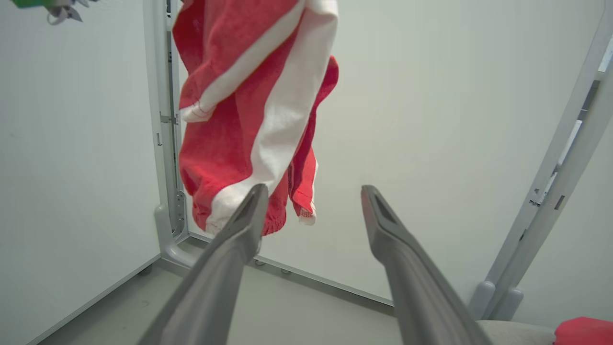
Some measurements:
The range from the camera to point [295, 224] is 28.1 in.
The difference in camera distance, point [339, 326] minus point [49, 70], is 11.3 in.
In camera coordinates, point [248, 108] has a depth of 5.6 in.
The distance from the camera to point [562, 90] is 17.4 in.
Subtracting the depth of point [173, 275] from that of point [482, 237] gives -8.1 in.
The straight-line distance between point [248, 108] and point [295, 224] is 23.8 in.
